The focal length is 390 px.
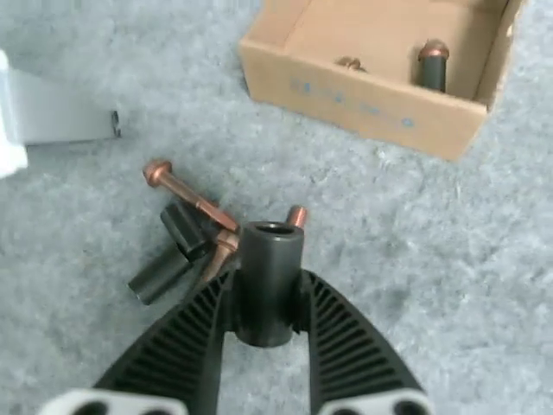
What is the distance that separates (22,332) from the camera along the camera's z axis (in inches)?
8.82

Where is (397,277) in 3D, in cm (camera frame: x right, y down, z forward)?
(6.2, 3.9, 22.0)

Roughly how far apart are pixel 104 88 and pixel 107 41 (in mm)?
51

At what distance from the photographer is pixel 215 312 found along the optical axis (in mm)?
103

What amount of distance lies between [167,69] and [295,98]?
0.369 feet

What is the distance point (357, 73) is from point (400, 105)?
0.031 m

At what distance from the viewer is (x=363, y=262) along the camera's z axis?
226 mm

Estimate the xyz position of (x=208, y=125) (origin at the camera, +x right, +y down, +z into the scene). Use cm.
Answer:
(-5.5, -5.9, 27.8)

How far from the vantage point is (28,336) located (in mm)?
223

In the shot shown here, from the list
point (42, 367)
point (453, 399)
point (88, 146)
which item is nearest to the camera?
point (453, 399)

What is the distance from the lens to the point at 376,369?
3.32 inches

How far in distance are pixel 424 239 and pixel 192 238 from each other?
0.136m

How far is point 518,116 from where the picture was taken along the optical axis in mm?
262

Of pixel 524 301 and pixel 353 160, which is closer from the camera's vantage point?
pixel 524 301

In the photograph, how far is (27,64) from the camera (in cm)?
31.8

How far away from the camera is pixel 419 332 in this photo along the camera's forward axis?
0.206 m

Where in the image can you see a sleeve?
(269, 269)

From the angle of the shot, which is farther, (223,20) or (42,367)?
(223,20)
